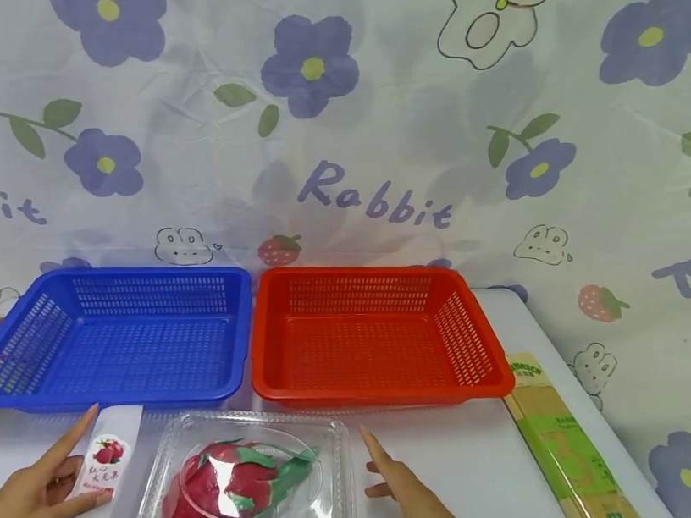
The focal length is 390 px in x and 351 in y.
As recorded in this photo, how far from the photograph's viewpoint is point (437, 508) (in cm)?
36.8

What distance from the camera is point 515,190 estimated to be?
0.638m

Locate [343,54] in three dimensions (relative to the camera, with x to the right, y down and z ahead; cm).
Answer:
(-0.4, -26.1, 45.6)

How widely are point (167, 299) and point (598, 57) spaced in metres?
0.735

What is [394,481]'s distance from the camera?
1.250 feet

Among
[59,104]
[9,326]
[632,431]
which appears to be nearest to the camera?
[59,104]

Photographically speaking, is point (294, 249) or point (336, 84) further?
point (294, 249)

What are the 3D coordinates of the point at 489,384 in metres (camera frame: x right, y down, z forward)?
(0.193, 0.189, 0.546)

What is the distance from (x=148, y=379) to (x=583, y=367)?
71.9cm

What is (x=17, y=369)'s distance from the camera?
51.3 centimetres

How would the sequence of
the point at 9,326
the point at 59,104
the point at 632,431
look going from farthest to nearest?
the point at 632,431 → the point at 9,326 → the point at 59,104

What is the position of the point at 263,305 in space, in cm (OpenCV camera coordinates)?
(-12.7, 8.0, 59.3)

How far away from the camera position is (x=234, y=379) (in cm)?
49.1

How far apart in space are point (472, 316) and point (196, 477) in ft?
1.471

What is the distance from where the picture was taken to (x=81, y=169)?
515 mm

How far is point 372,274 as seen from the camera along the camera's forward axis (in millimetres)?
682

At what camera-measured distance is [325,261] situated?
2.224 feet

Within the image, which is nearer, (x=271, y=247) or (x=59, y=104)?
(x=59, y=104)

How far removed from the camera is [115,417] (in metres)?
0.425

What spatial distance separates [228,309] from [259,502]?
0.353m

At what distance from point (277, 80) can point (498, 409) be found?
0.593 meters

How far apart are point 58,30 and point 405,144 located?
43.0 cm

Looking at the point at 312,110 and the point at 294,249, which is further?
the point at 294,249
